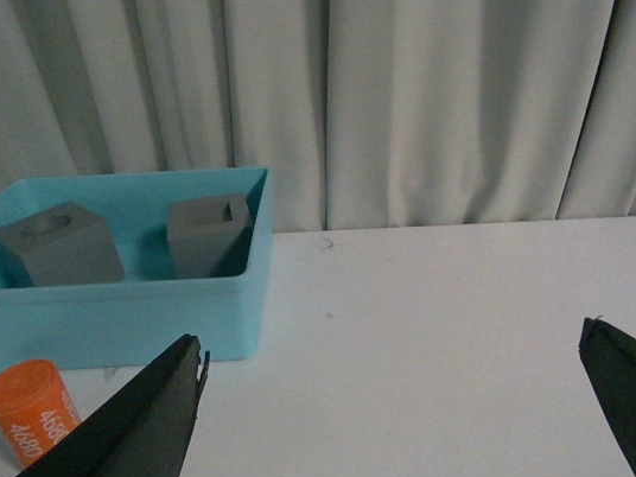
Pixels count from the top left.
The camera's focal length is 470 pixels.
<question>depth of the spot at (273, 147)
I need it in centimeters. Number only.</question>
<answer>58.6</answer>
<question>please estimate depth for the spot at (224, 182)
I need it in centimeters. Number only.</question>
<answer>59.9</answer>
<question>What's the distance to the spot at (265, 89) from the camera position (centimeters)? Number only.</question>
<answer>53.8</answer>
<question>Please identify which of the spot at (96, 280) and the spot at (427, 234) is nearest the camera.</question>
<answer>spot at (96, 280)</answer>
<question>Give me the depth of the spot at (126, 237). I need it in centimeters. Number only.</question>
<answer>64.1</answer>
